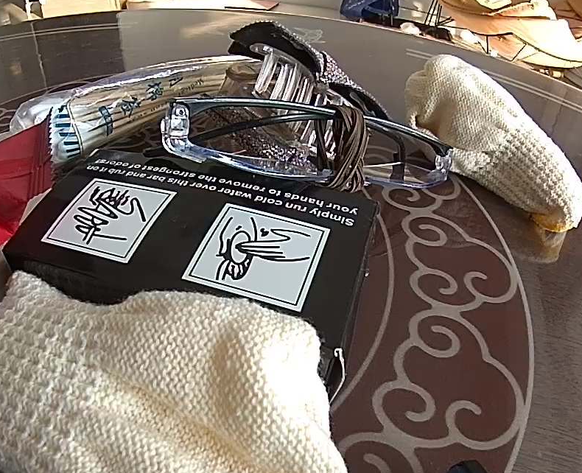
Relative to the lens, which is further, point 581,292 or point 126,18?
point 126,18

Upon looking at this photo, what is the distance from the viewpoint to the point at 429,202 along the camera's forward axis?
0.197m

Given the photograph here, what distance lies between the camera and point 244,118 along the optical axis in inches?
5.83

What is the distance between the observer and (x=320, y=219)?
0.412 ft

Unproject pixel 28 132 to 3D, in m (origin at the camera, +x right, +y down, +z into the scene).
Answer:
(-0.078, -0.036, 0.121)

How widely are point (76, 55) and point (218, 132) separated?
0.917 feet

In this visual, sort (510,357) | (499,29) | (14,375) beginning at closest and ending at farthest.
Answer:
1. (14,375)
2. (510,357)
3. (499,29)

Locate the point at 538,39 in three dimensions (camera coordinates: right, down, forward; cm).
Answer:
(85.6, -72.6, 130.6)

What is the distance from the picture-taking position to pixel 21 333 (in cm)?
8.5

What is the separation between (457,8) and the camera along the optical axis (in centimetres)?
147.9

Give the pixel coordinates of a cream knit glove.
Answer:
[159,439]

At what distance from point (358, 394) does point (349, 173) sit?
68 mm

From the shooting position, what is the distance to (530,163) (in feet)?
0.607

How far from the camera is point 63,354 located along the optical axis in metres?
0.080

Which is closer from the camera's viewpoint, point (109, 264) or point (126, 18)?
point (109, 264)

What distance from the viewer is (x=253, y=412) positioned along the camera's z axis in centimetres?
7.3

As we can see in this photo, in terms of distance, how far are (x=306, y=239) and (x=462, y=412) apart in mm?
69

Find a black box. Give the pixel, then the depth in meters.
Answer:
(203, 239), 0.117 meters

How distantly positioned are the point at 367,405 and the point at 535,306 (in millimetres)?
85
